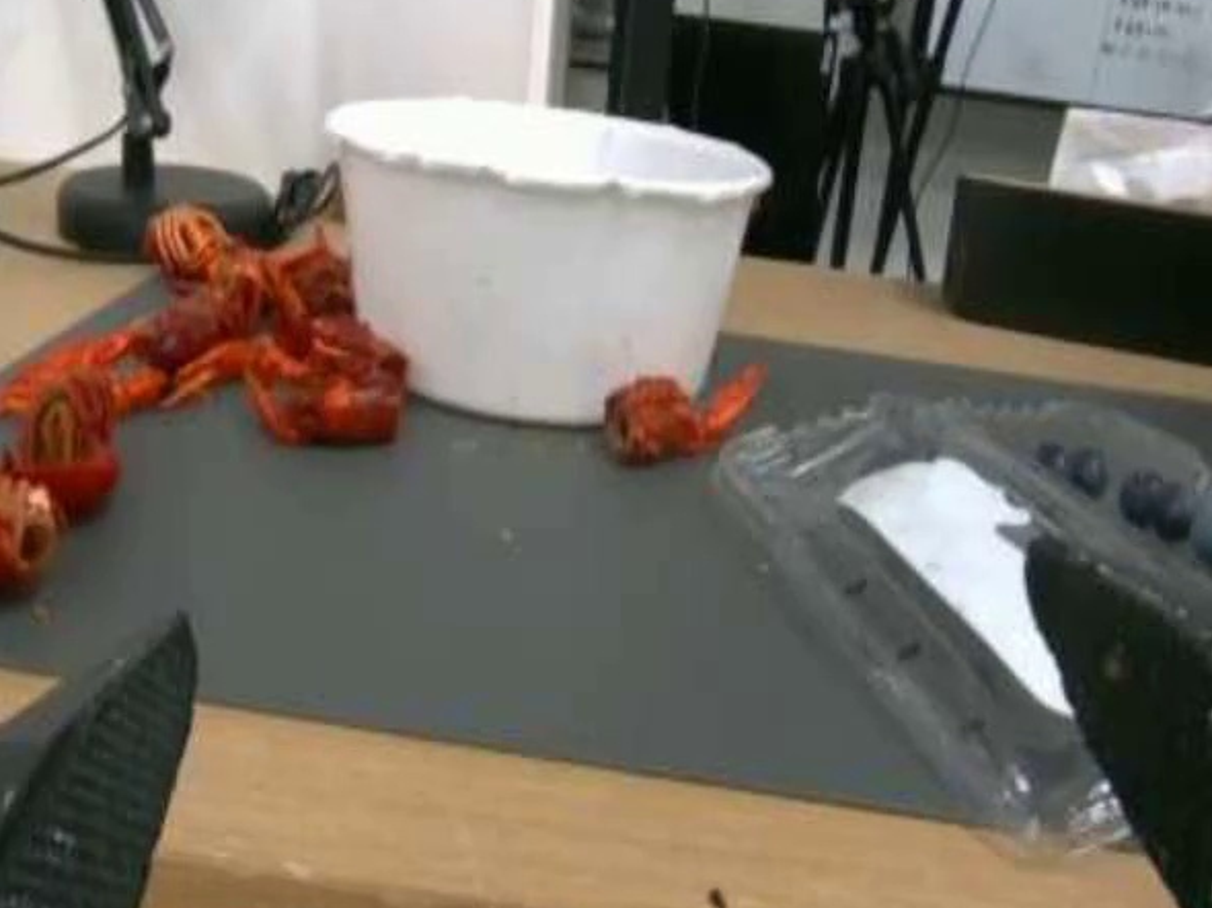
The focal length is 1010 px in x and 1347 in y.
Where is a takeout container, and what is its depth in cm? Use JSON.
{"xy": [545, 251], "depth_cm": 43.0}
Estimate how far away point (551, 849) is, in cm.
25.0
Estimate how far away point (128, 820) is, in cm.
10.1
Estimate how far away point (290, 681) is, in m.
0.294
